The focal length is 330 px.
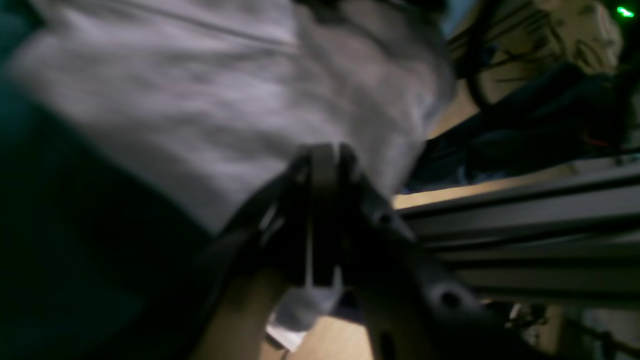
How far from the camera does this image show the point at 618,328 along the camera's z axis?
232.5 centimetres

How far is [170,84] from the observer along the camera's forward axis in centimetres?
19.3

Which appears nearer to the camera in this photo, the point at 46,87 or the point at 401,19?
the point at 46,87

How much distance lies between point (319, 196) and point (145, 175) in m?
0.122

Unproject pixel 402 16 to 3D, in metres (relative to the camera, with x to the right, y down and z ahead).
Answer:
(0.070, -0.137, 0.287)

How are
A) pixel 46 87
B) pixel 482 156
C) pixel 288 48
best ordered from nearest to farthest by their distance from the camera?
pixel 46 87, pixel 288 48, pixel 482 156

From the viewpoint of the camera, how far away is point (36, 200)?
6.06 inches

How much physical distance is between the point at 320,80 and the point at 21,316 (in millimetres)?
210

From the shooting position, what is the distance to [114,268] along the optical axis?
16.5cm

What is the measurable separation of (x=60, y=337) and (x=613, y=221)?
0.935 feet

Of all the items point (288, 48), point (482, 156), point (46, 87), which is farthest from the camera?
point (482, 156)

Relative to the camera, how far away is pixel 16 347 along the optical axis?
139 millimetres

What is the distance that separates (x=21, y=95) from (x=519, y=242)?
0.283 meters

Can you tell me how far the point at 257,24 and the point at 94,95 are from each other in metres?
0.107

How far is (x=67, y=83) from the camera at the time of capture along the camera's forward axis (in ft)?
0.551

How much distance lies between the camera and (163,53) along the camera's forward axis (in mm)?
195

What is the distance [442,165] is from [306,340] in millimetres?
751

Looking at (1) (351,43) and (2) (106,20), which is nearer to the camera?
(2) (106,20)

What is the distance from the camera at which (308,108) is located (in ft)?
0.758

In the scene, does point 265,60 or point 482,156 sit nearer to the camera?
point 265,60

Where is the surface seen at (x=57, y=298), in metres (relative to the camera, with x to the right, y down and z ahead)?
(-0.120, 0.055, 0.150)

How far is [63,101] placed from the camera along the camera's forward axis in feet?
0.542

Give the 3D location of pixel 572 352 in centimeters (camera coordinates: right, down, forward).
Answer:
(155.7, 106.5, 195.6)
